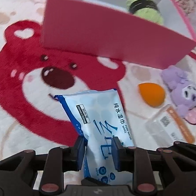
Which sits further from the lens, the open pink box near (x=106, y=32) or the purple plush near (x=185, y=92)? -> the purple plush
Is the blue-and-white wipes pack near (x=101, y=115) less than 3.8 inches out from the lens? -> no
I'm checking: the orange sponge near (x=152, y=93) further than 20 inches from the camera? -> no
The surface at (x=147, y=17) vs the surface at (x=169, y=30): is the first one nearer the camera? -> no
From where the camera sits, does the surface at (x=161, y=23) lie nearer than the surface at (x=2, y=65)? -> no
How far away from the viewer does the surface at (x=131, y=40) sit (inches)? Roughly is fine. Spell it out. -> ten inches
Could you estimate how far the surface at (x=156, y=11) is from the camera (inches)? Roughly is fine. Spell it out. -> thirteen inches
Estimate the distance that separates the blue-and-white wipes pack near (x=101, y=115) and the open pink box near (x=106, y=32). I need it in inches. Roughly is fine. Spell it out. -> six inches
